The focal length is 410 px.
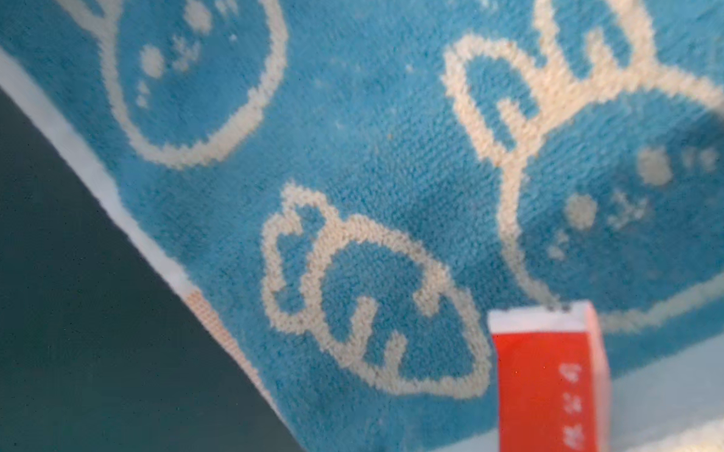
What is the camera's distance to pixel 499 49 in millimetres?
80

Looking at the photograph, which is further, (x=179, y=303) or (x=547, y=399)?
(x=179, y=303)

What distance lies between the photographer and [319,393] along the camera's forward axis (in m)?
0.103

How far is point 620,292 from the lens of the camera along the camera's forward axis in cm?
8.0

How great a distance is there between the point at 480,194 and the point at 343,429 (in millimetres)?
64

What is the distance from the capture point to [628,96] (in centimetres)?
7.4

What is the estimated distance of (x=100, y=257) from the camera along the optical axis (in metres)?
0.126

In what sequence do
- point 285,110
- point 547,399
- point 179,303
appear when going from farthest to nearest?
1. point 179,303
2. point 285,110
3. point 547,399

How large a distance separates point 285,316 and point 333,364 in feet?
0.053

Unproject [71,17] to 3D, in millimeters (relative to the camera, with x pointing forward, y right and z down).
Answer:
(103, -68, -46)

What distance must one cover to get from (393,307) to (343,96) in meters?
0.045

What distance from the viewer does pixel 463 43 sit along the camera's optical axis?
0.269 feet

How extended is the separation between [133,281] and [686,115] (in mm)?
141

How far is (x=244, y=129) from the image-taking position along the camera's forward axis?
0.317 feet

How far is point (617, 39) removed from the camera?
0.074 m

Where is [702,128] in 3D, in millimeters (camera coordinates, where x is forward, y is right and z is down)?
(72, 63, -17)

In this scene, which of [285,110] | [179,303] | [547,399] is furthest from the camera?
[179,303]

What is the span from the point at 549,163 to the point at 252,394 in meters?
0.100

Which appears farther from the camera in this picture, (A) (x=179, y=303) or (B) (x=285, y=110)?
(A) (x=179, y=303)

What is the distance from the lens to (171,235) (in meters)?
0.107

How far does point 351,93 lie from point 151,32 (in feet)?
0.161

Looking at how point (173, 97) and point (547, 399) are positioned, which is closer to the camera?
point (547, 399)

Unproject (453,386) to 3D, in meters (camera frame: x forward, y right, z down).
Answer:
(0.092, 0.021, 0.035)
